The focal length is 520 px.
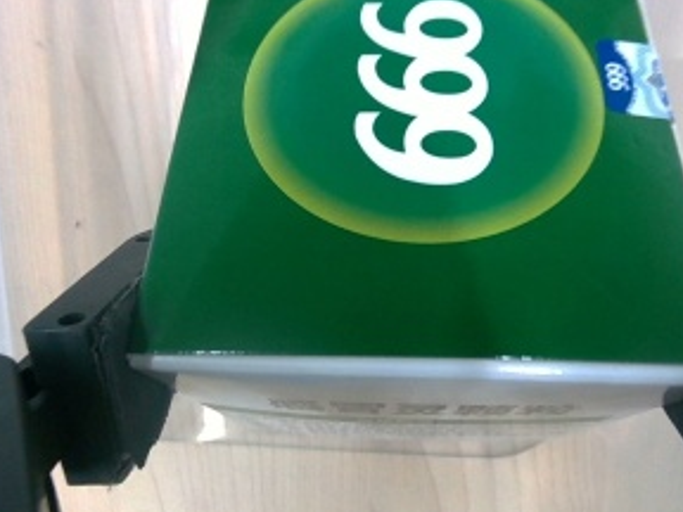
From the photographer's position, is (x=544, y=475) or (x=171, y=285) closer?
(x=171, y=285)

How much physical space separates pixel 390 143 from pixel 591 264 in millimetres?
33

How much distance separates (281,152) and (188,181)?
0.048ft

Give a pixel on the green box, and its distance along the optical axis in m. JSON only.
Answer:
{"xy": [428, 181], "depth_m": 0.074}

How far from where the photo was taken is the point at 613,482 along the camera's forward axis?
17.7cm

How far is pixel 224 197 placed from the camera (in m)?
0.076

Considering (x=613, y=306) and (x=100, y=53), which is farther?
(x=100, y=53)

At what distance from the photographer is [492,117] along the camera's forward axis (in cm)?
7.7

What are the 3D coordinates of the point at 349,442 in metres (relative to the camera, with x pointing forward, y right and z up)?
(0.187, 0.003, -0.068)

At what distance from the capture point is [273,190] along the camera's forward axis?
7.5cm

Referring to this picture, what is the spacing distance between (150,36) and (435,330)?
15.4 centimetres

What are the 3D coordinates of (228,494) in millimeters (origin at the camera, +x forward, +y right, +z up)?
(196, -42, -90)

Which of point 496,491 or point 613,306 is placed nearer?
point 613,306

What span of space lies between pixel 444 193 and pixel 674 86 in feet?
0.423

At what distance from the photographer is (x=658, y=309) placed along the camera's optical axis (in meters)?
0.066

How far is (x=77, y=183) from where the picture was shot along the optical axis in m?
0.184

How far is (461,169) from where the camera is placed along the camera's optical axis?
0.245ft

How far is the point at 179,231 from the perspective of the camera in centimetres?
7.6
